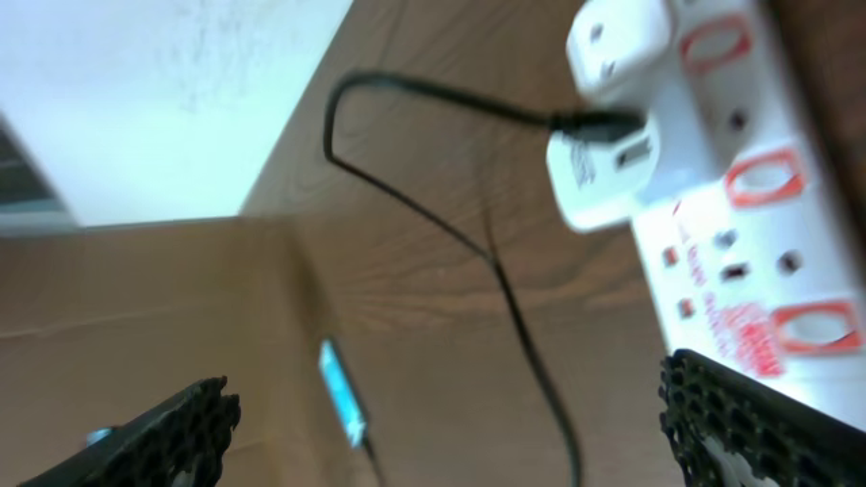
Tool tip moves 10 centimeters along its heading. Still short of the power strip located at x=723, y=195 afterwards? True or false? false
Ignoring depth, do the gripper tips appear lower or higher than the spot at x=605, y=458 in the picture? higher
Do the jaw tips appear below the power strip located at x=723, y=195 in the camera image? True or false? true
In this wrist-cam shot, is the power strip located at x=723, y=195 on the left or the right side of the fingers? right
